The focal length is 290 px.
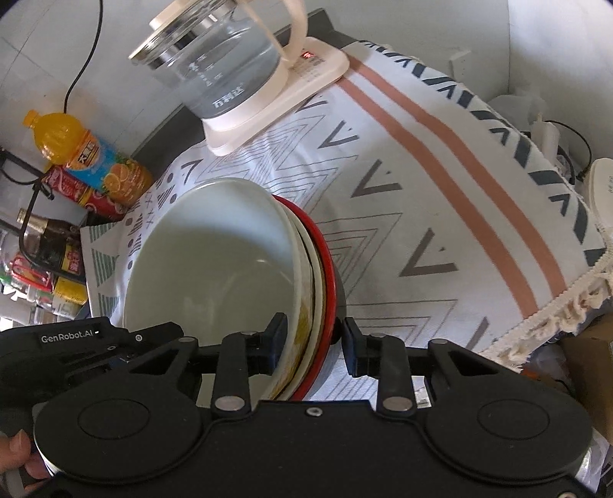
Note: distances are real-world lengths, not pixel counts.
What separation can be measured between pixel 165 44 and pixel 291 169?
20.9 centimetres

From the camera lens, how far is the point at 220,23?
22.3 centimetres

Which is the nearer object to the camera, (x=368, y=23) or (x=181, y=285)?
(x=181, y=285)

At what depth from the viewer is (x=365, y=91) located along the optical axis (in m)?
0.298

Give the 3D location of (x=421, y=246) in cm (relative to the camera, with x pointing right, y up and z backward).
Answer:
(8.4, 0.5, -21.3)

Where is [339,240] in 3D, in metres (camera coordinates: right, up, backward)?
(0.021, 0.011, -0.244)

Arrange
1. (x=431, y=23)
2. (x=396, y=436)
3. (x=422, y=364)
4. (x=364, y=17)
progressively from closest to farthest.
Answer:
(x=396, y=436) → (x=422, y=364) → (x=364, y=17) → (x=431, y=23)

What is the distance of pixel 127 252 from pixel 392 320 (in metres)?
0.432

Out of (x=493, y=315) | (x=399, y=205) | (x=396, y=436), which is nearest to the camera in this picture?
(x=396, y=436)

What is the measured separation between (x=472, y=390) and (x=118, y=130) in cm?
58.6

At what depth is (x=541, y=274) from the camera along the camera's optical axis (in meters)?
0.166

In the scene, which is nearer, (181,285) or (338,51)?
(181,285)

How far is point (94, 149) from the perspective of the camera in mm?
336

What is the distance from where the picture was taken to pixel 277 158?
0.309 m

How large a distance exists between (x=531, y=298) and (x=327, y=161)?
0.227 metres

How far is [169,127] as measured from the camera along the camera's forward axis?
0.431 meters

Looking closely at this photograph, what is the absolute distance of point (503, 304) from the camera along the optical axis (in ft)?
0.573

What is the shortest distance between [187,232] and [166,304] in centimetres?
5.5

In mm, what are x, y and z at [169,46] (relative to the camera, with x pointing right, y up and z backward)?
(-157, 224, -217)

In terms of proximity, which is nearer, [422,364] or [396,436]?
[396,436]

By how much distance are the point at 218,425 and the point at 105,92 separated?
0.536 m

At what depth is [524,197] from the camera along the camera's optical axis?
0.185 metres

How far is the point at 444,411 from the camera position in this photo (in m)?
0.051
